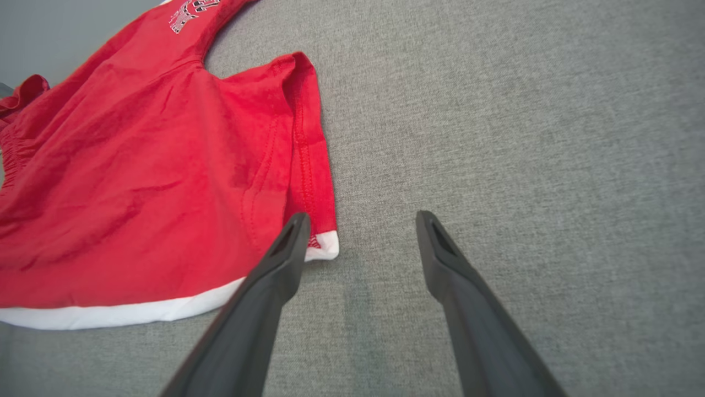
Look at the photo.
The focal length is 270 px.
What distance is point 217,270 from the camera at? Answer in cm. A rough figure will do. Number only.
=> 14
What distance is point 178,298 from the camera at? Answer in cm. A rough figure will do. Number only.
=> 15
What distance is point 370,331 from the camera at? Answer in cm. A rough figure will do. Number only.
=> 12
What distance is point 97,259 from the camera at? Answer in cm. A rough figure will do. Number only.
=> 17
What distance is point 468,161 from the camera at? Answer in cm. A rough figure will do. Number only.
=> 13
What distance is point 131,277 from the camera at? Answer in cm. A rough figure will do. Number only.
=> 16
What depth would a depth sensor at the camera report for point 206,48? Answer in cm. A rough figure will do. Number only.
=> 21
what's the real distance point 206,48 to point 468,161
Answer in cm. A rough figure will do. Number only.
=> 21
